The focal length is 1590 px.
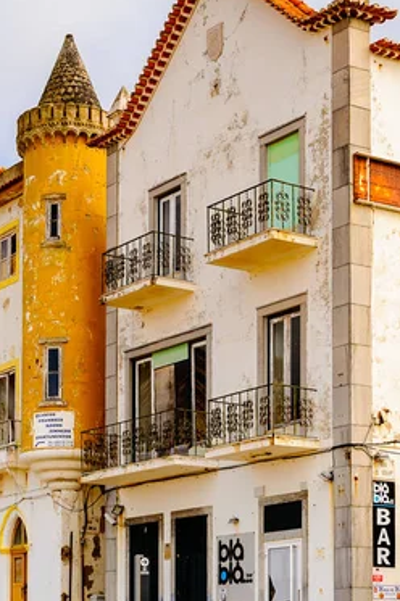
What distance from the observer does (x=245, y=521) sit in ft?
92.5

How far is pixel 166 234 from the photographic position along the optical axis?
30.1m

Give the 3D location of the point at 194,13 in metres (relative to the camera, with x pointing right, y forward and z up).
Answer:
(-0.11, 31.58, 5.67)

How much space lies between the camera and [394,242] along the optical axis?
27049 mm

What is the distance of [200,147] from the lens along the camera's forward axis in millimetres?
30763

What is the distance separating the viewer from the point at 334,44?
89.3 feet

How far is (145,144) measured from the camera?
107 ft

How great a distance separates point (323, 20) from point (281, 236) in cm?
382

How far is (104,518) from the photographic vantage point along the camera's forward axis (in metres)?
33.8

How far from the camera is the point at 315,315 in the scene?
1065 inches

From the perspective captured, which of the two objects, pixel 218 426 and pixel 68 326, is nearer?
pixel 218 426

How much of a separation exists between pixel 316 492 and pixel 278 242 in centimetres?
425

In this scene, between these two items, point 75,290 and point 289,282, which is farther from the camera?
point 75,290

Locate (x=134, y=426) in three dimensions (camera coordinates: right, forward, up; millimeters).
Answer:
(-1297, 31550, -2497)

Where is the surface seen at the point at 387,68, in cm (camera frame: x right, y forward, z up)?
(323, 2741, 399)

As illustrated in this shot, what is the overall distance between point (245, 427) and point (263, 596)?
9.68 ft

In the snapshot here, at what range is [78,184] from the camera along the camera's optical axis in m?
35.0

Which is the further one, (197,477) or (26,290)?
(26,290)

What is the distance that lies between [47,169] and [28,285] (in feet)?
8.49

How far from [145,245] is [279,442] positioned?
633cm

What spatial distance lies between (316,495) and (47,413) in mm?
9194
